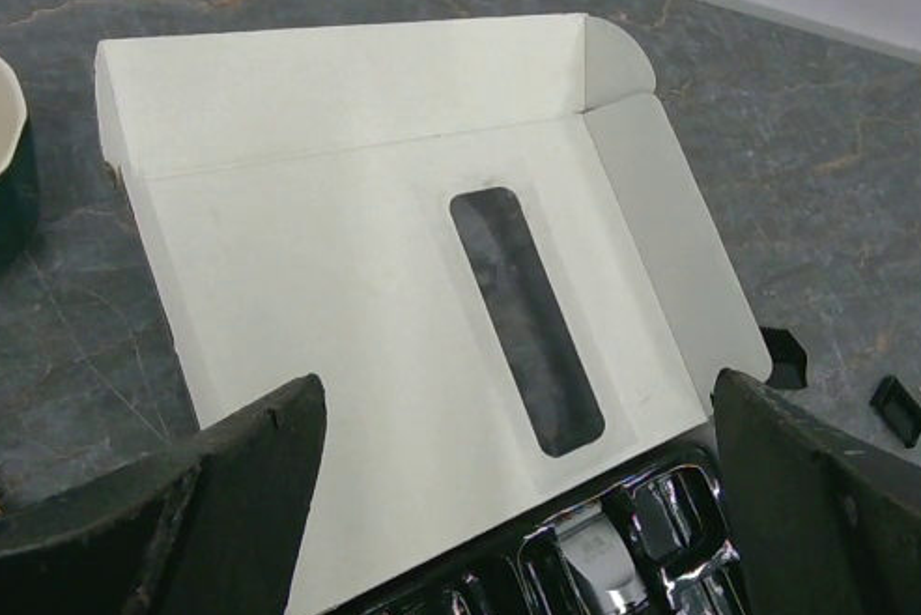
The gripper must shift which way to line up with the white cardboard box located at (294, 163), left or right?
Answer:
Left
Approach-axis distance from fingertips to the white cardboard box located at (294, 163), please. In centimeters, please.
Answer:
20.3 cm
